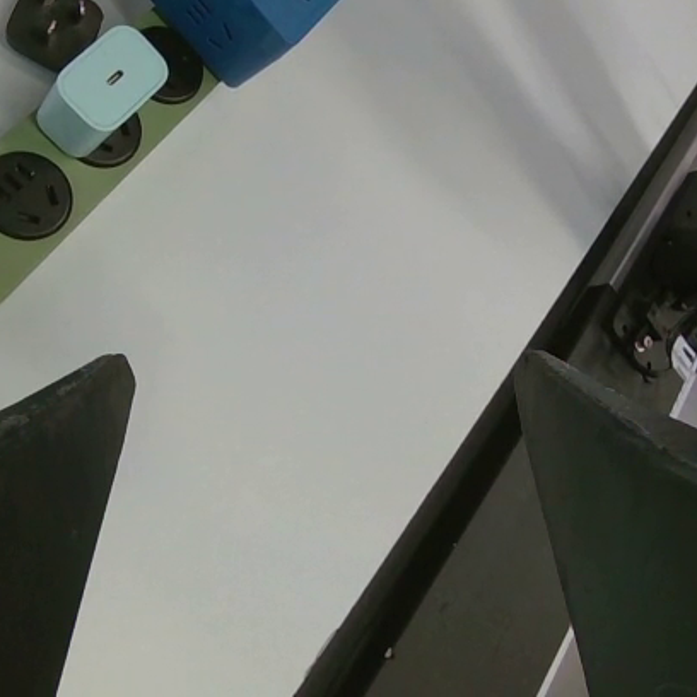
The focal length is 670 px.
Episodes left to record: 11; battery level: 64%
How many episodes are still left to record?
There are 11 episodes left to record.
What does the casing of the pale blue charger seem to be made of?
Smooth hard plastic
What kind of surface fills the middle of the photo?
A smooth, plain white surface with a dark edge fills the middle.
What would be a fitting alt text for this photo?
A gripper's two dark fingers over a white surface, with chargers and round black sockets in the upper left corner.
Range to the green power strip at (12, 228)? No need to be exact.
Roughly 269 mm
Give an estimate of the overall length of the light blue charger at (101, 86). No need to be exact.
Roughly 60 mm
